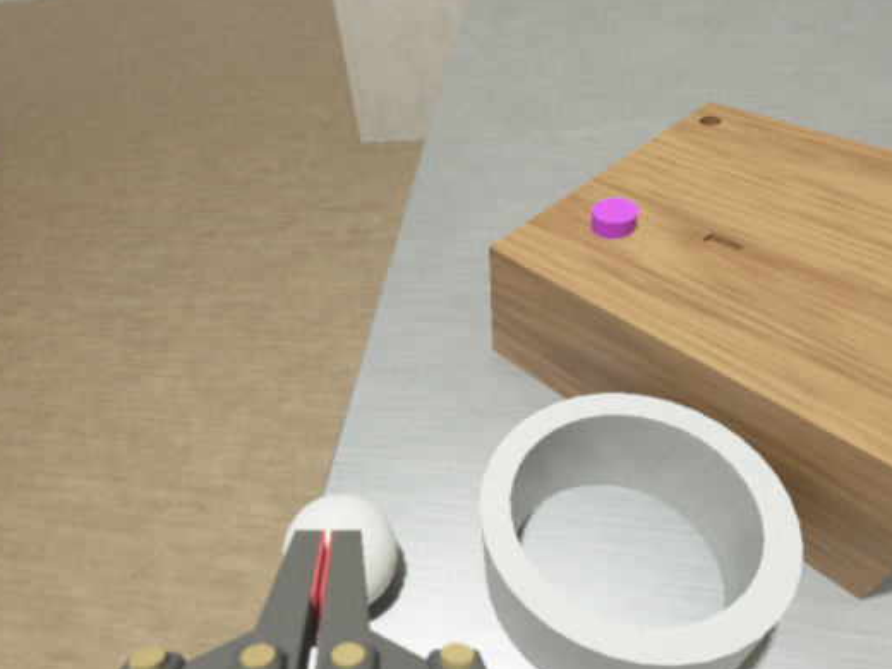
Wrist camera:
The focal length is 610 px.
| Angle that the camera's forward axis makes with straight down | 46 degrees |
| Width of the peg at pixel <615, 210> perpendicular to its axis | 18 mm |
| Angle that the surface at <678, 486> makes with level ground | 90 degrees |
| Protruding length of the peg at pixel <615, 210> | 8 mm |
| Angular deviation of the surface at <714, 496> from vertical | 0 degrees |
